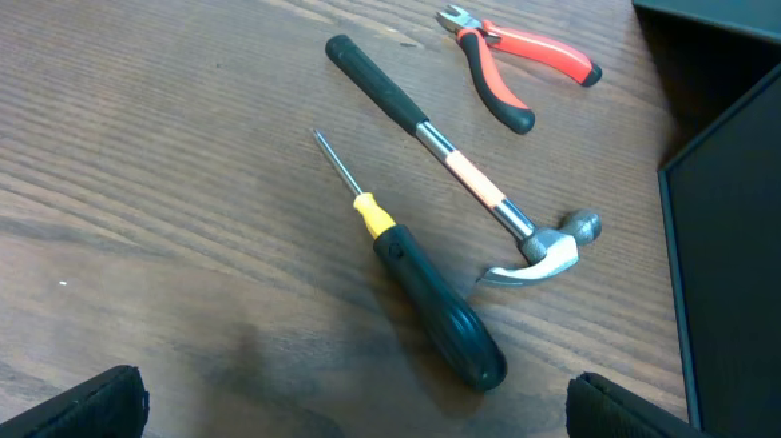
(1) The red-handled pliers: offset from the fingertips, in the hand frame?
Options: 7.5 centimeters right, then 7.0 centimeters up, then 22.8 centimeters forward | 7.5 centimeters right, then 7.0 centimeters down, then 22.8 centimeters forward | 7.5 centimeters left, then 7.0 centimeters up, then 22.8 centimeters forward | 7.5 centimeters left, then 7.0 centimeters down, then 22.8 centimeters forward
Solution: 7.5 centimeters right, then 7.0 centimeters up, then 22.8 centimeters forward
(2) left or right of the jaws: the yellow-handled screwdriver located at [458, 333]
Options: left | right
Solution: right
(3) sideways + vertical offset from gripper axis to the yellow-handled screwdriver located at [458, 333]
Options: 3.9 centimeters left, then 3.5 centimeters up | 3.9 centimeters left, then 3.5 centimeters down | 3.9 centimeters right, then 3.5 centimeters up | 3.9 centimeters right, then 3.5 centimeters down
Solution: 3.9 centimeters right, then 3.5 centimeters down
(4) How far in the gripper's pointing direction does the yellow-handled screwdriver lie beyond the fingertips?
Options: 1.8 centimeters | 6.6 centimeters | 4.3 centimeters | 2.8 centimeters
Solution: 6.6 centimeters
